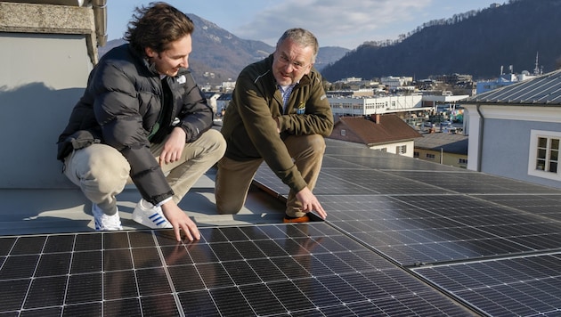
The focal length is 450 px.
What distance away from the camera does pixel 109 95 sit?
106 inches

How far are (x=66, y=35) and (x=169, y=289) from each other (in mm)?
3084

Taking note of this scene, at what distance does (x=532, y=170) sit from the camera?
13875 millimetres

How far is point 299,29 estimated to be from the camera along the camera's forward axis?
338 centimetres

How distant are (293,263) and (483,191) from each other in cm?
421

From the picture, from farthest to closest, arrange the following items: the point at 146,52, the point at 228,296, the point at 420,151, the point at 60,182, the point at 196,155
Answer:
1. the point at 420,151
2. the point at 60,182
3. the point at 196,155
4. the point at 146,52
5. the point at 228,296

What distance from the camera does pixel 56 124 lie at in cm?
416

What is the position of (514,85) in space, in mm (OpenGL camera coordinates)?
(8085, 2541, -15656)

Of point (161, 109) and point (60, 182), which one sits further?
point (60, 182)

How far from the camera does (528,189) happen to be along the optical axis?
22.0 feet

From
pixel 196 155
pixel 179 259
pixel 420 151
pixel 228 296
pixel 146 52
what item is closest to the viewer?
pixel 228 296

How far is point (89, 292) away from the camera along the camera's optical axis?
1.95 meters

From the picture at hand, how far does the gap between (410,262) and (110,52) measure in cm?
230

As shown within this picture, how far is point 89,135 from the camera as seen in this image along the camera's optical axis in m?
2.82

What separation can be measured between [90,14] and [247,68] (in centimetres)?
170

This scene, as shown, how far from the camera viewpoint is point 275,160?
333 cm

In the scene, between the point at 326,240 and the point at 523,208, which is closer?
the point at 326,240

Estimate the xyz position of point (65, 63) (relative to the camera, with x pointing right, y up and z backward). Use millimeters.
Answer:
(-1958, 863, -4121)

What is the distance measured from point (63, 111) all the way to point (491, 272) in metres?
3.73

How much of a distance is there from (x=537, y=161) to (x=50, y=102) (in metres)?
14.1

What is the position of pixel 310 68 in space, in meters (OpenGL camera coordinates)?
(0.24, 0.72, -3.63)

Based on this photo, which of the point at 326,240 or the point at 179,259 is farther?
the point at 326,240

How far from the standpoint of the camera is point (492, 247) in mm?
3090
